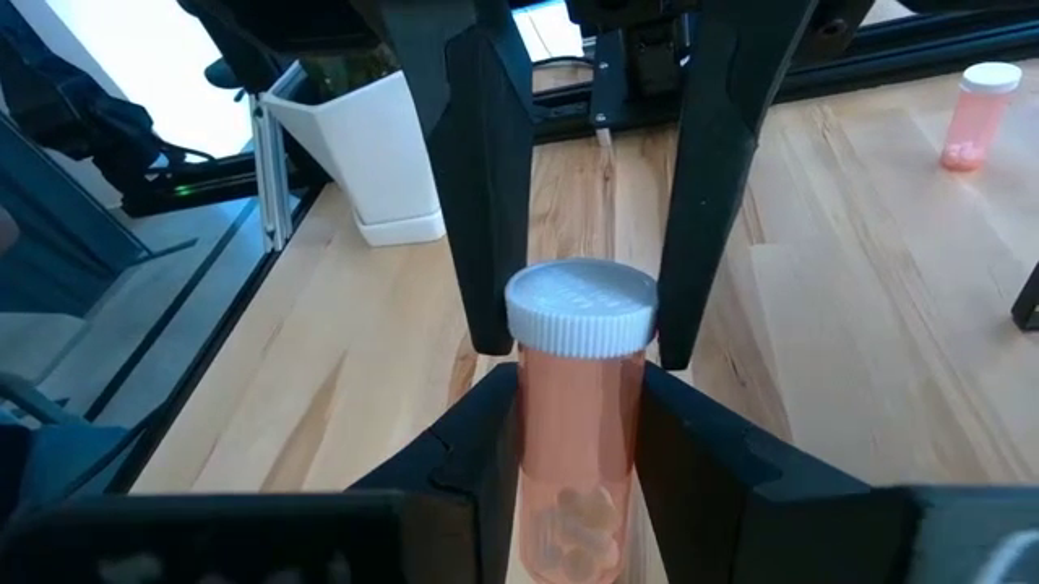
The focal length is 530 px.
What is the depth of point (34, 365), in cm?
63.4
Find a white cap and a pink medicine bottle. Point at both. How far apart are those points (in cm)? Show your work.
White cap: at (580, 312), depth ≈ 8.6 cm
Pink medicine bottle: at (572, 463), depth ≈ 9.3 cm
Gap in the image plane ≈ 2.7 cm
Depth gap = 9.3 − 8.6 = 0.7 cm
Straight-line distance = √(gap in the image plane² + depth gap²) = √(2.7² + 0.7²) = 2.8 cm
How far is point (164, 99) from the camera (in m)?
2.381
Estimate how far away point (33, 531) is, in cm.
3.5
